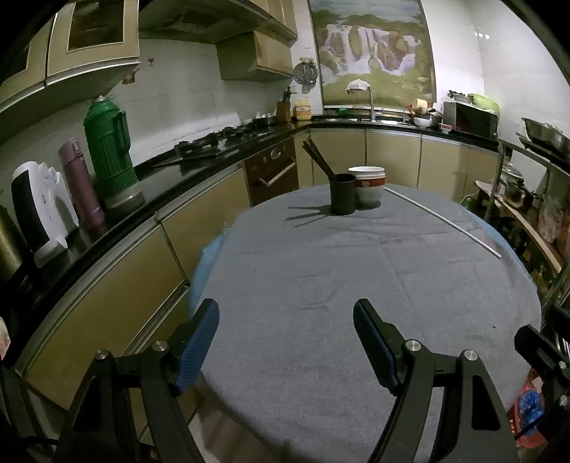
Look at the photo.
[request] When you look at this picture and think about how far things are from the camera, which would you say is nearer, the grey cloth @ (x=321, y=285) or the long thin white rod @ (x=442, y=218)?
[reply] the grey cloth
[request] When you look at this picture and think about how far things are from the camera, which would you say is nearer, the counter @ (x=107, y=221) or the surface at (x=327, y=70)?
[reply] the counter @ (x=107, y=221)
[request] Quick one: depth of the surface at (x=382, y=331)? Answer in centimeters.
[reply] The surface at (x=382, y=331) sits about 7.4 cm away.
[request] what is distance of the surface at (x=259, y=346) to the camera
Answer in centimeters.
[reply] 30.6 cm.
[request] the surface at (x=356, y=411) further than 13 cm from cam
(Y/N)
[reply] Y
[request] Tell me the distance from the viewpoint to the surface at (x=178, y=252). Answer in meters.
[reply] Around 0.553 m.
